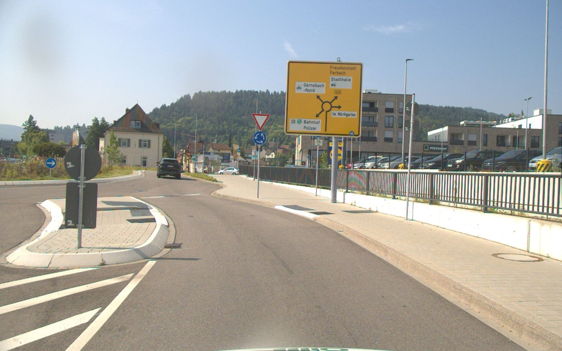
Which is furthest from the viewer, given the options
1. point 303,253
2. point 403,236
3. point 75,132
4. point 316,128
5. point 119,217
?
point 316,128

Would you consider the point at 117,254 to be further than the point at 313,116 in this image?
No

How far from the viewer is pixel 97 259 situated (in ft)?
24.3

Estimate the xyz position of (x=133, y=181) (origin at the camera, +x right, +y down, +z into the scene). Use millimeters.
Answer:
(-9927, 552, 30735)

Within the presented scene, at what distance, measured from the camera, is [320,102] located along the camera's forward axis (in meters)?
19.3

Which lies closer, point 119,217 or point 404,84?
point 119,217

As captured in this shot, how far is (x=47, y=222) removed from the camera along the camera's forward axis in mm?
12453

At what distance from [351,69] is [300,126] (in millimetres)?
3018

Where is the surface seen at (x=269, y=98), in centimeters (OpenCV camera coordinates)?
(-66, -290, 1947)

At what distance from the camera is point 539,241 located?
8.32 meters

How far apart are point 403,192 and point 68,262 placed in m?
9.88

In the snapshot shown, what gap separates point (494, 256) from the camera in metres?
7.73

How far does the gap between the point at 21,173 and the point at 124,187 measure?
7.45 metres

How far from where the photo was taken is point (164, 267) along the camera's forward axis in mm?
7187

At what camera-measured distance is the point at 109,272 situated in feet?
22.3

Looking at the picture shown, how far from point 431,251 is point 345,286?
2.52 m

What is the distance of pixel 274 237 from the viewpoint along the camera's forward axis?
10212mm

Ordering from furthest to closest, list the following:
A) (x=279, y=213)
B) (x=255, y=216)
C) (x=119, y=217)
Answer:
(x=279, y=213) → (x=255, y=216) → (x=119, y=217)

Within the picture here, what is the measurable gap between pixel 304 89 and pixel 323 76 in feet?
2.99

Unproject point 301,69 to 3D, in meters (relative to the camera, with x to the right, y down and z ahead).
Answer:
(0.64, -4.02, 19.39)

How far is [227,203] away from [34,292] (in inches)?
522

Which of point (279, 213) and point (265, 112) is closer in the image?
point (279, 213)

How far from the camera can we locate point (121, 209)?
1505cm
